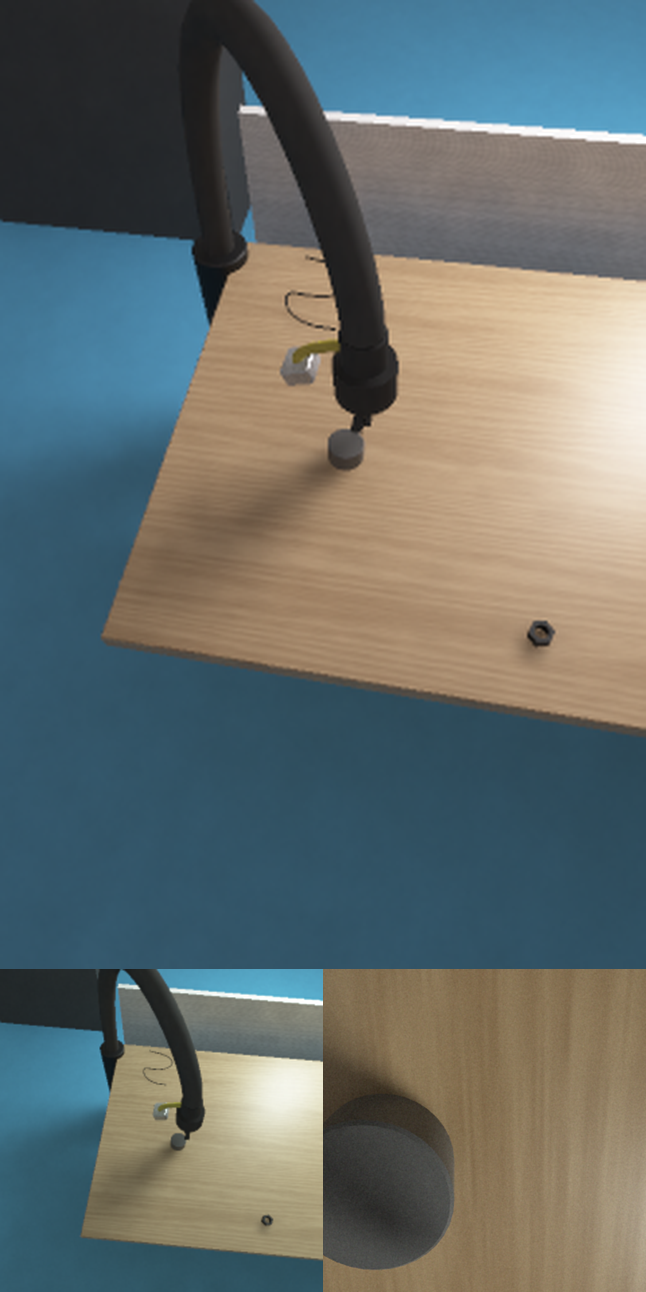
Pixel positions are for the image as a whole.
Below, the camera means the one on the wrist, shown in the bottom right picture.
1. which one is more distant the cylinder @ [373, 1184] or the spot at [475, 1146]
In terms of distance to the camera, between the cylinder @ [373, 1184] and the spot at [475, 1146] the larger belongs to the spot at [475, 1146].
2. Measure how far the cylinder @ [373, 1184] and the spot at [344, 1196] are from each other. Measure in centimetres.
Measured point to point, the cylinder @ [373, 1184] and the spot at [344, 1196] are 0.9 cm apart.
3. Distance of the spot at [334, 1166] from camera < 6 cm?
no
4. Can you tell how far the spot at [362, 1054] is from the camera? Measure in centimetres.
The spot at [362, 1054] has a depth from the camera of 12.4 cm.
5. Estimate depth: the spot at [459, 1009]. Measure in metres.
The range from the camera to the spot at [459, 1009] is 0.121 m.
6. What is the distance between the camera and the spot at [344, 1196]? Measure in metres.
Measured from the camera, the spot at [344, 1196] is 0.107 m away.
